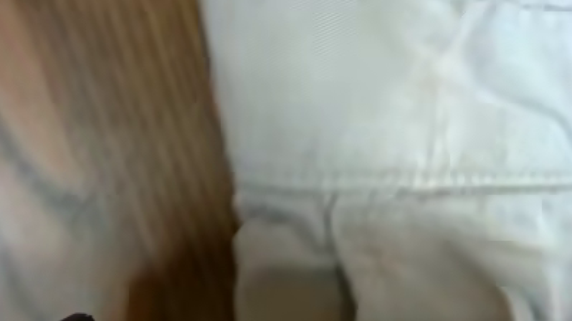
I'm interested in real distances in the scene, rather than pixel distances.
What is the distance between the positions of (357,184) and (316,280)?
1.01 inches

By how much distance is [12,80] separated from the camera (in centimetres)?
10.6

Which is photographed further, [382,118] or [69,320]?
[382,118]

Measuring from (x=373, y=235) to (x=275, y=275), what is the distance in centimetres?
2.6

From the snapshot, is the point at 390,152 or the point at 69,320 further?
the point at 390,152

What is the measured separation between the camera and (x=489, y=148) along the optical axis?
0.12 metres

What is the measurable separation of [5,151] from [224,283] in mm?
57

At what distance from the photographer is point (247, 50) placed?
0.361ft

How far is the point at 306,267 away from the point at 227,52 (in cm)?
5.4

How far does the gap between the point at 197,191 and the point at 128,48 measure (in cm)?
3.6

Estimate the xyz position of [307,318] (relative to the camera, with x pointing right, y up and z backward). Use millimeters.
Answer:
(5, -39, -113)

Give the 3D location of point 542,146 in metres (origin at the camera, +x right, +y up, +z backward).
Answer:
(0.067, 0.004, -0.117)

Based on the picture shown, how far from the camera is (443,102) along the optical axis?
0.11 m

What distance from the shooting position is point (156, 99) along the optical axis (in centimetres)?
10.9

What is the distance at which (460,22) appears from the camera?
0.11 m

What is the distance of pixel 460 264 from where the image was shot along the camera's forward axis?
0.11 metres

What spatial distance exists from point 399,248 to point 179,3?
0.08m

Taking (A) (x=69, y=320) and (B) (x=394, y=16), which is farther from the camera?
(B) (x=394, y=16)

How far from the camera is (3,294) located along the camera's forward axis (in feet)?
0.35

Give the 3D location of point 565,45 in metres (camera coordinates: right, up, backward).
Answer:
(0.072, 0.030, -0.116)

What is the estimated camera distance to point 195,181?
0.363 ft
